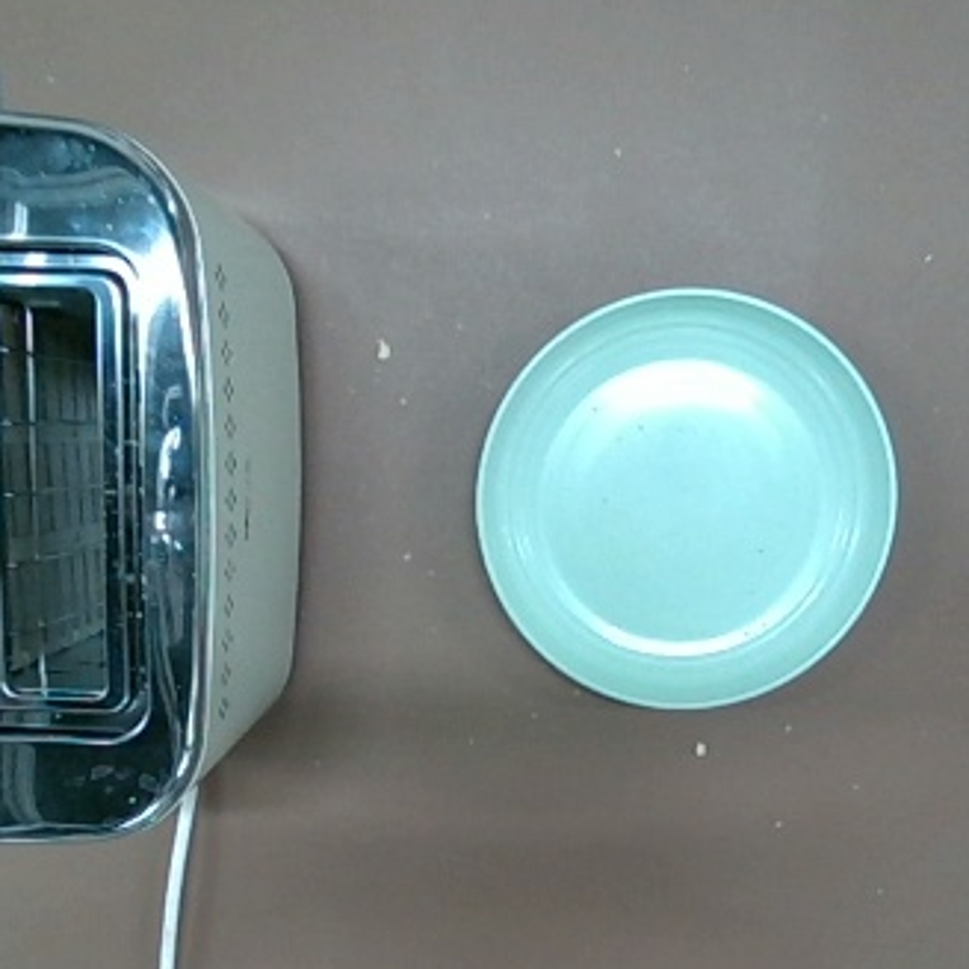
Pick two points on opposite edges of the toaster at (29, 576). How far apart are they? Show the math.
Real span ≈ 24.4 cm
Edges: (14, 114), (38, 837)
Span in the image = √((38 - 14)² + (837 - 114)²) = 723 px
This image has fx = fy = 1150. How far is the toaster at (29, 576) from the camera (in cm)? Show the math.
Depth = focal length × real span / span in the image = 1150 × 24.4 / 723 = 38.8 cm
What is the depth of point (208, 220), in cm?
40.4
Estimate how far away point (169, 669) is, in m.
0.400
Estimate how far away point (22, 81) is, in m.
0.534
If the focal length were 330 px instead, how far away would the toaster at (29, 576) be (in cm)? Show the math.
Depth = focal length × real span / span in the image = 330 × 24.4 / 723 = 11.1 cm
